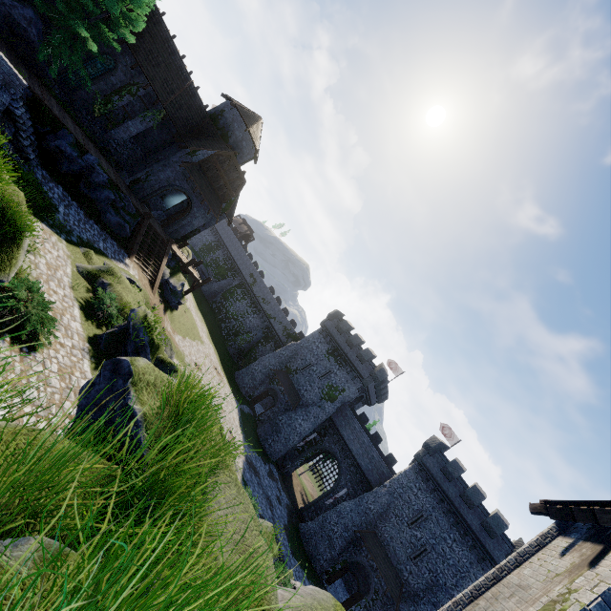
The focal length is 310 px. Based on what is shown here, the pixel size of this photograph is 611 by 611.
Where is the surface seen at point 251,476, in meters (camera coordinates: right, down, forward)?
(-4.59, 14.59, 26.02)

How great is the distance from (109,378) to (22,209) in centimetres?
807

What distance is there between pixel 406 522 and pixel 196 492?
113 ft

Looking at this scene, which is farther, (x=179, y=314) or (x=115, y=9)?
(x=179, y=314)

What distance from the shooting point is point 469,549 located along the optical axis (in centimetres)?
2759

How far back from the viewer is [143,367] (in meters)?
3.99

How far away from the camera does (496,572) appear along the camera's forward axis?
823cm

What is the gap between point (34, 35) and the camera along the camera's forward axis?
1672 cm

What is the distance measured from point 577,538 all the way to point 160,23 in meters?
34.9

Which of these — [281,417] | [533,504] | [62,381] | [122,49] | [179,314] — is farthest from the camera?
[281,417]

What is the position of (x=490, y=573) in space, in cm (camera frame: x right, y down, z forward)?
(501, 726, 828)

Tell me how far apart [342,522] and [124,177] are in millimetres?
37338

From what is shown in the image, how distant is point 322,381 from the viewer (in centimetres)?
3906

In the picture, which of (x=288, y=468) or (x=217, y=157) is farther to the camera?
(x=288, y=468)

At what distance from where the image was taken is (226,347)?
46188mm

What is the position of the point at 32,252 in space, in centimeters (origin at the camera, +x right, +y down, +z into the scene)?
(-1042, -203, 1168)

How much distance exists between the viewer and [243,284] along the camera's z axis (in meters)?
55.2

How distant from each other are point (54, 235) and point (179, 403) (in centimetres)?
1531

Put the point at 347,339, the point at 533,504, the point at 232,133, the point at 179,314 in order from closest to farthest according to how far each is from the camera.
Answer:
1. the point at 533,504
2. the point at 232,133
3. the point at 179,314
4. the point at 347,339

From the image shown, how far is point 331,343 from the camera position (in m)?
41.6

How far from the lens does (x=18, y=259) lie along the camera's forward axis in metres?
8.27

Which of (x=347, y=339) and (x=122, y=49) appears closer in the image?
(x=122, y=49)

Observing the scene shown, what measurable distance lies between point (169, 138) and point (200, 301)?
2647 cm
